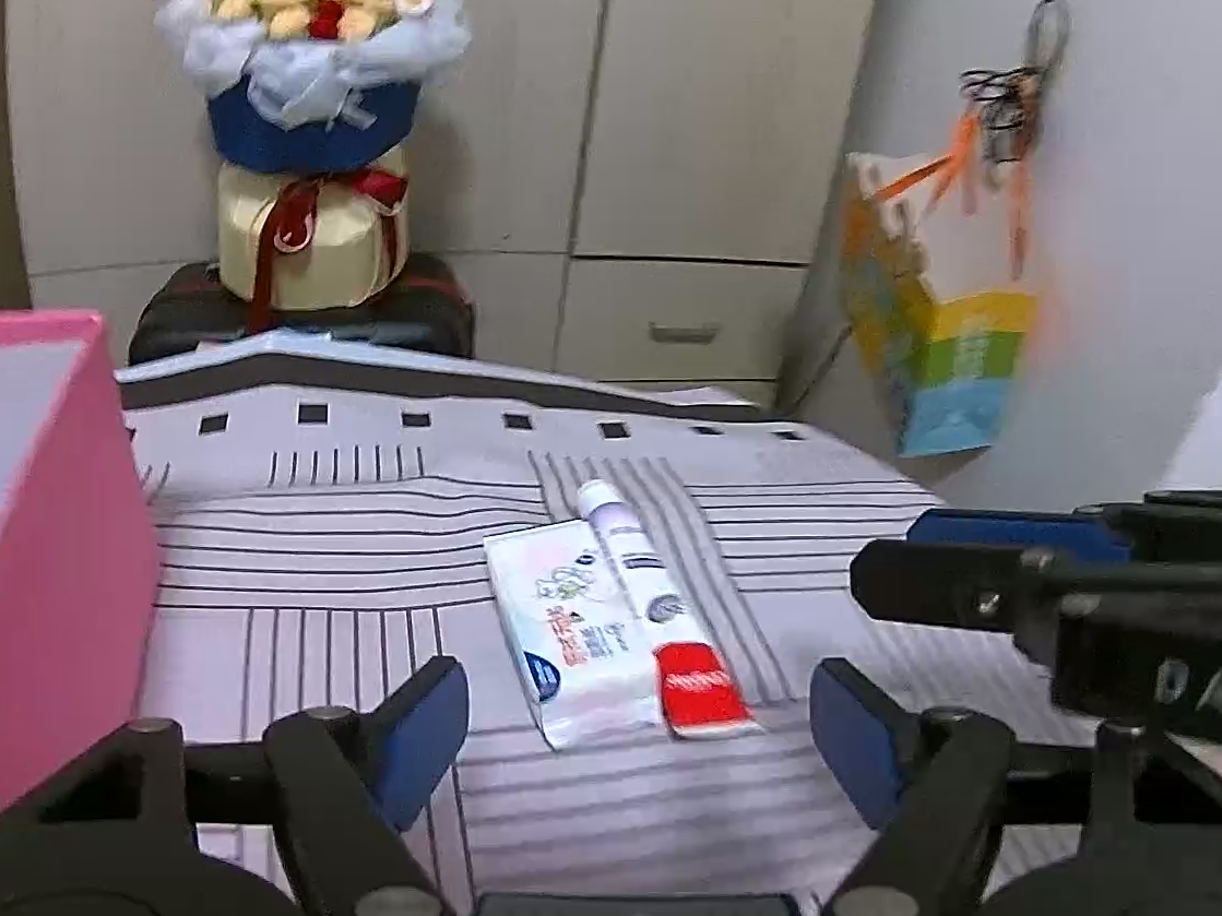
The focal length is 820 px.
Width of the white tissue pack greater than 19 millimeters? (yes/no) Yes.
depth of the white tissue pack About 268 millimeters.
